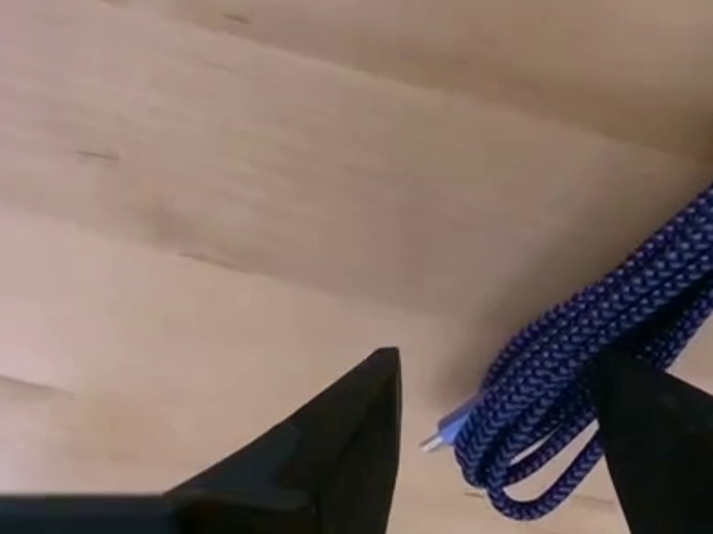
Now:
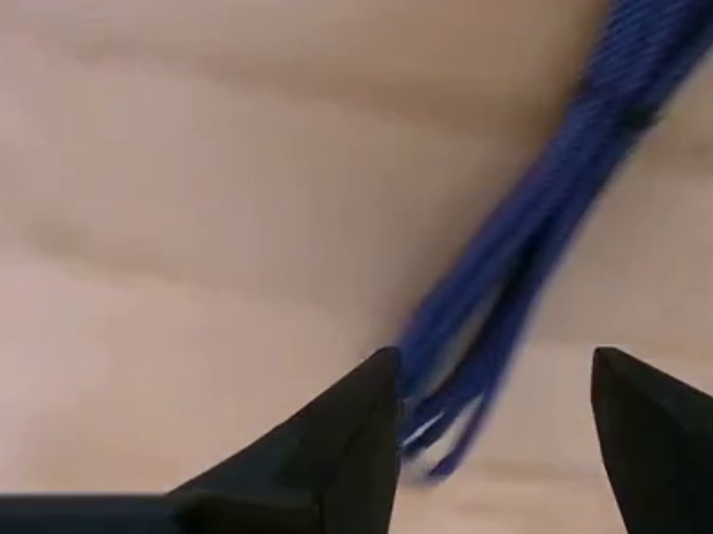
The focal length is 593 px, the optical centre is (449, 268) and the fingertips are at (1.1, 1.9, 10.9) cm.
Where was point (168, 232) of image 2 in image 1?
[274, 225]
